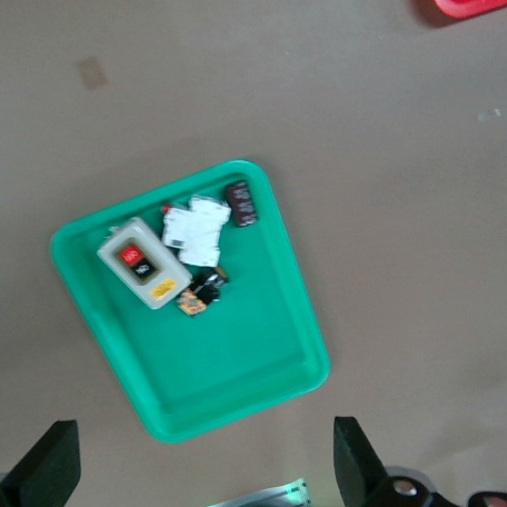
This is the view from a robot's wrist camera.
1. narrower than 0.6m, the green tray?
yes
2. Camera-to-green tray range (meters)? Number only.
0.595
